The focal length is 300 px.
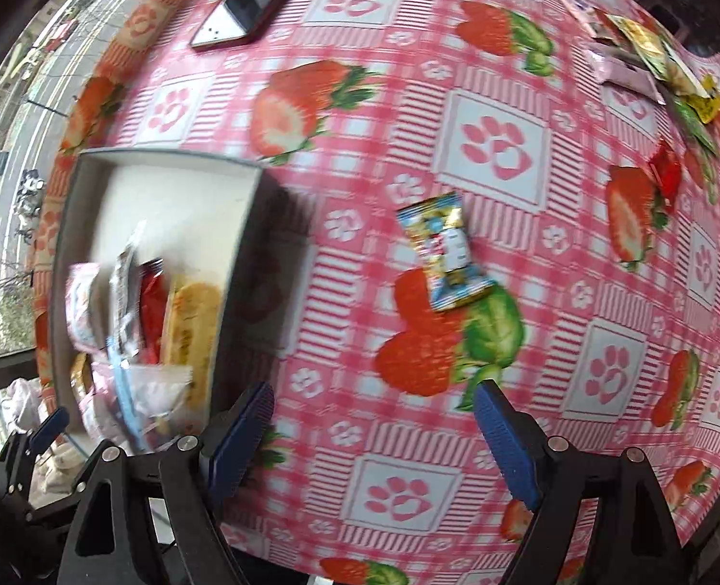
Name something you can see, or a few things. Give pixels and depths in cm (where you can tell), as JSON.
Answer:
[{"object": "tray", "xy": [235, 267]}, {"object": "blue-gold candy packet", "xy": [443, 250], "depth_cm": 18.7}, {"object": "red candy", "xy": [664, 176]}]

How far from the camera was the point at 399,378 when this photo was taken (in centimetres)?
19.2

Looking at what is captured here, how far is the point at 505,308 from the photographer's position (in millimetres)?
185

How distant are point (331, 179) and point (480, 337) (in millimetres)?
147

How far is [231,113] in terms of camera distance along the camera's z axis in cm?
19.4

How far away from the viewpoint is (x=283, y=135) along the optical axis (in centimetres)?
19.2

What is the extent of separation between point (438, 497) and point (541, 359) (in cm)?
13.7

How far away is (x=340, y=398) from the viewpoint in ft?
0.643

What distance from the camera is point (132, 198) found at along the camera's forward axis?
192 millimetres

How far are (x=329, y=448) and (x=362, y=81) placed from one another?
27.9cm

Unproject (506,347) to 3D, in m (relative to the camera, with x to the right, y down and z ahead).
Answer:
(0.102, 0.038, 0.186)

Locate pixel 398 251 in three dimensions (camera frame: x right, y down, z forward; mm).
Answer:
(25, -27, 189)

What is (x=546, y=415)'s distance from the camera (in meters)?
0.184

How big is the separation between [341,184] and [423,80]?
0.108 meters

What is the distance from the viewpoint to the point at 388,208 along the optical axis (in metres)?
0.189
